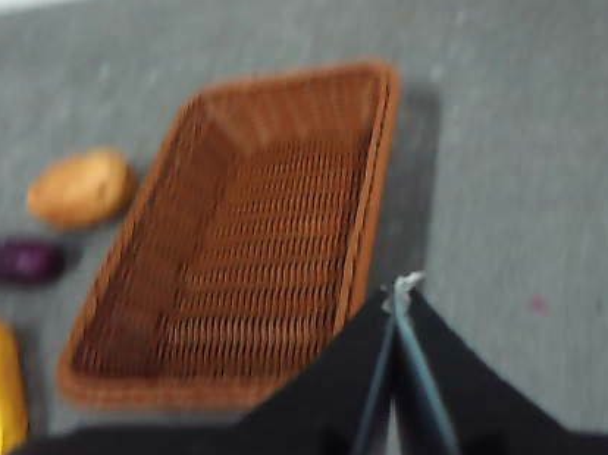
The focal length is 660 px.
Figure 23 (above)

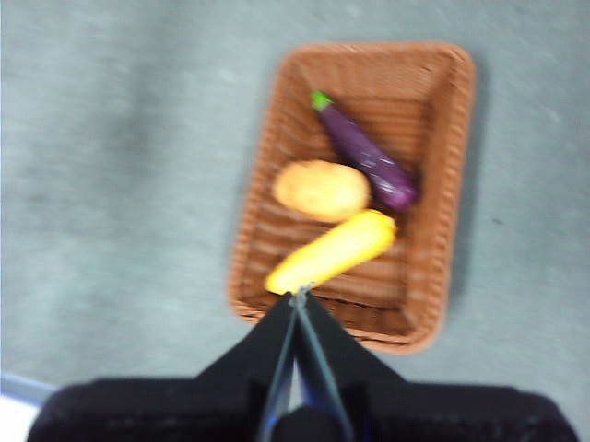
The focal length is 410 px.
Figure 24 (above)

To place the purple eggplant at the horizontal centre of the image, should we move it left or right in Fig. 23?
right
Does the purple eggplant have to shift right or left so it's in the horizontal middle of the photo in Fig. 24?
left
